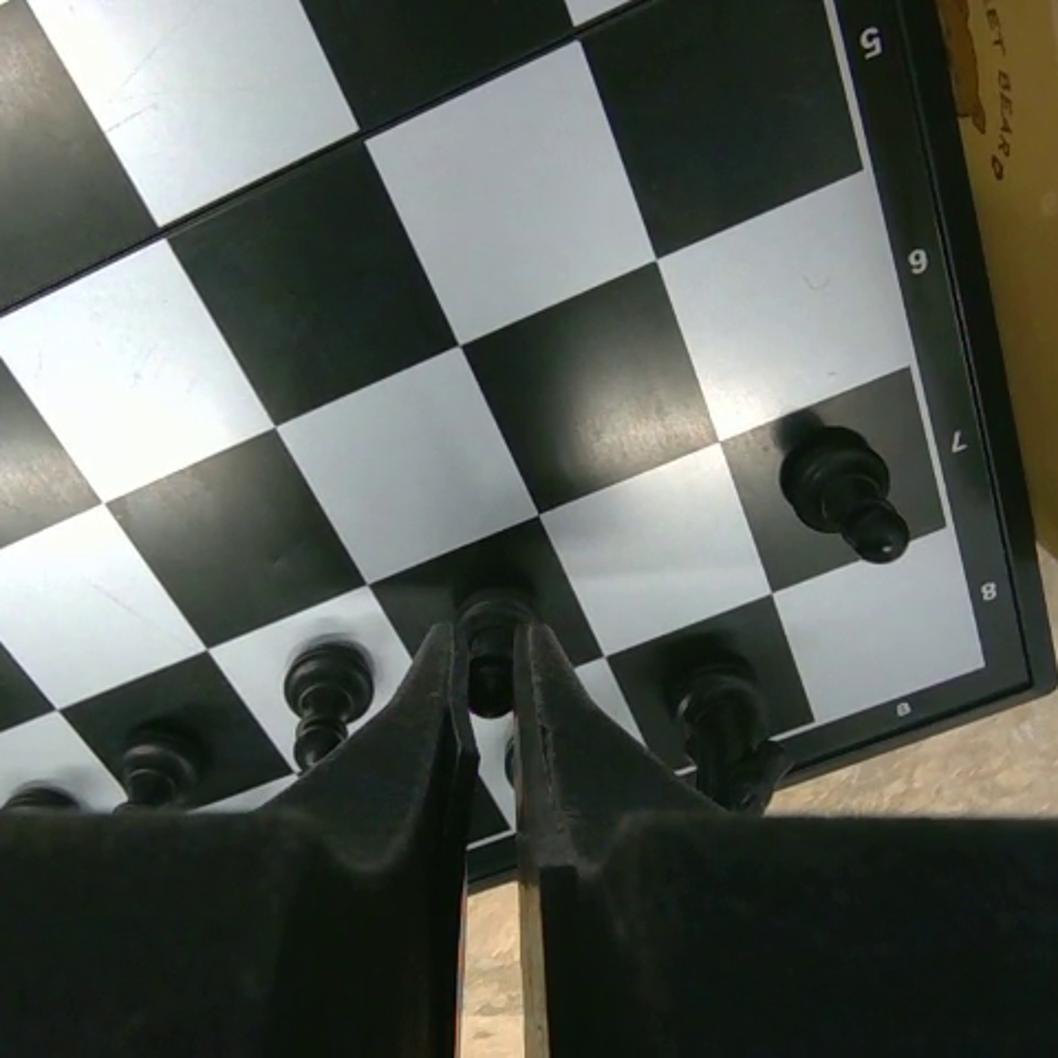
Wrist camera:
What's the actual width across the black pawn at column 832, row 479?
1.5 cm
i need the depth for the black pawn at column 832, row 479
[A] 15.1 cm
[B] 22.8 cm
[A] 15.1 cm
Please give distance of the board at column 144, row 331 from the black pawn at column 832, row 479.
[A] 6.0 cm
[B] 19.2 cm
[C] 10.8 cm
[C] 10.8 cm
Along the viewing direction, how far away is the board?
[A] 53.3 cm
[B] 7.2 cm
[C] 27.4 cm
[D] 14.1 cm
[D] 14.1 cm
